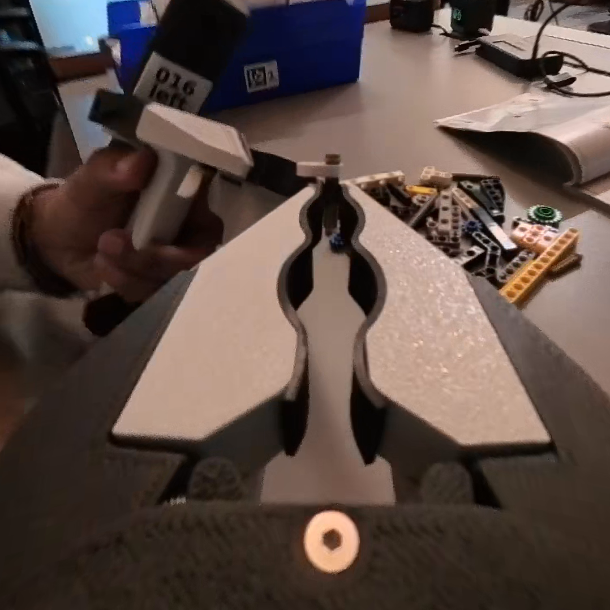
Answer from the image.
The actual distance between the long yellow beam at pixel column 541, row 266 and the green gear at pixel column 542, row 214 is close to 2.3 inches.
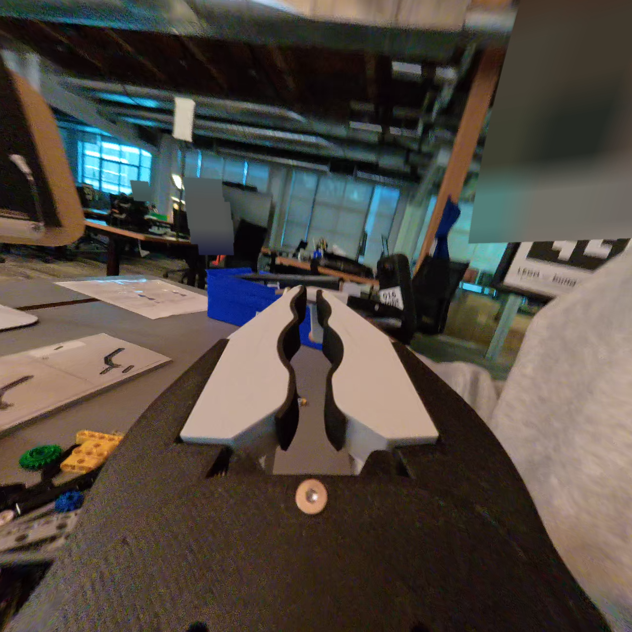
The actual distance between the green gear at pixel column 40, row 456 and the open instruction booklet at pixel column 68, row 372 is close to 5.1 inches.
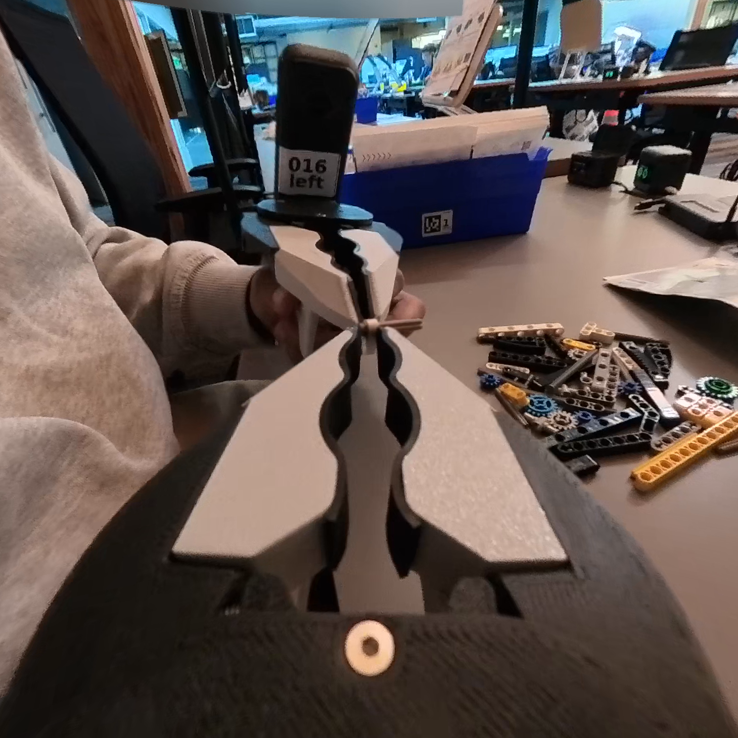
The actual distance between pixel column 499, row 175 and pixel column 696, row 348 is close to 11.9 inches.
